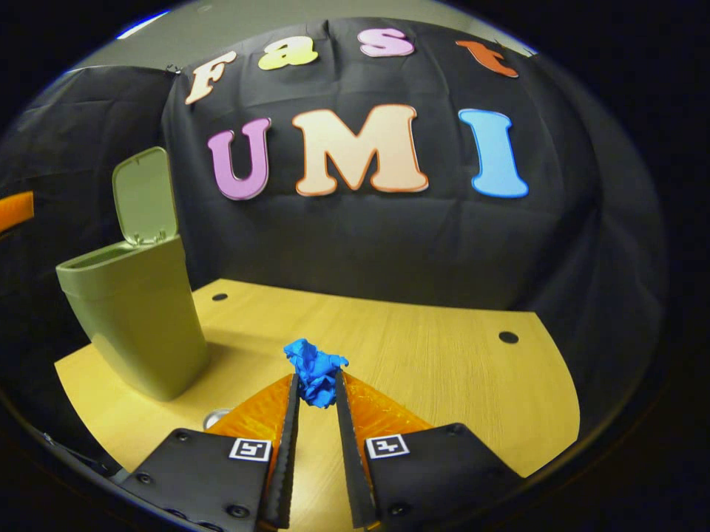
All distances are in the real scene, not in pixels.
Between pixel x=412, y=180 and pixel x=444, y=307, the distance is 41.5 cm.
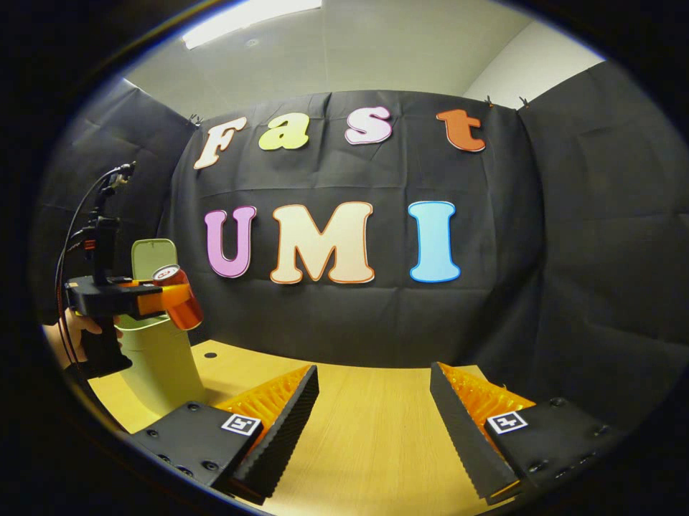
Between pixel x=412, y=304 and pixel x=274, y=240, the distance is 55.2 cm.
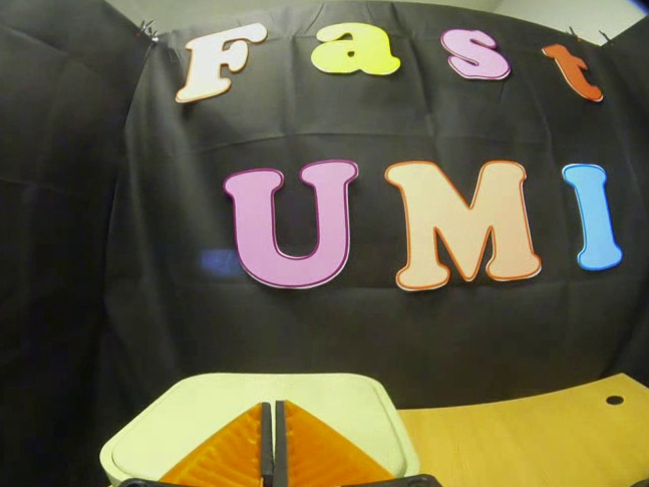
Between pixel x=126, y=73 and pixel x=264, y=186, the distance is 60.4 cm.
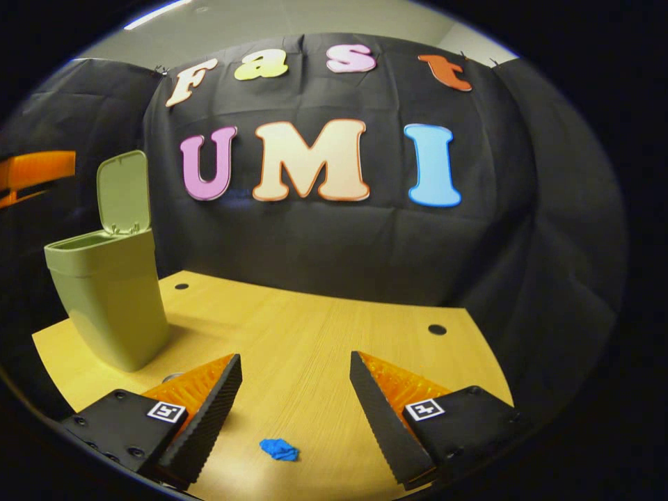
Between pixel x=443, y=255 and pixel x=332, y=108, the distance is 64.4 cm.
